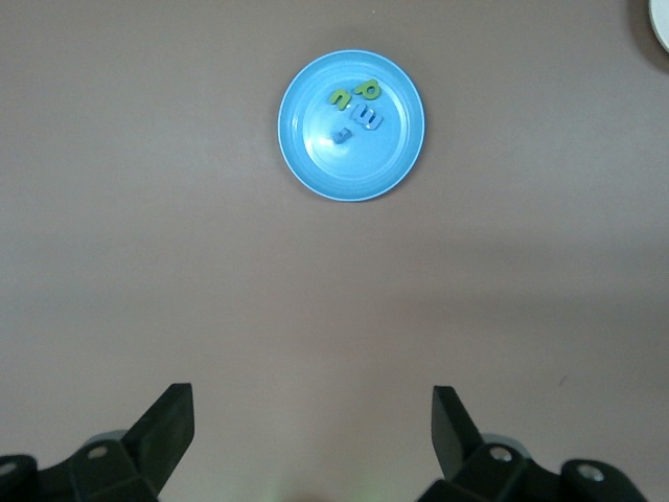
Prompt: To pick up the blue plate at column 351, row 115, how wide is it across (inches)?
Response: 7.8 inches

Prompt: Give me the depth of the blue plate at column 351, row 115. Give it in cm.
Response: 56.2 centimetres

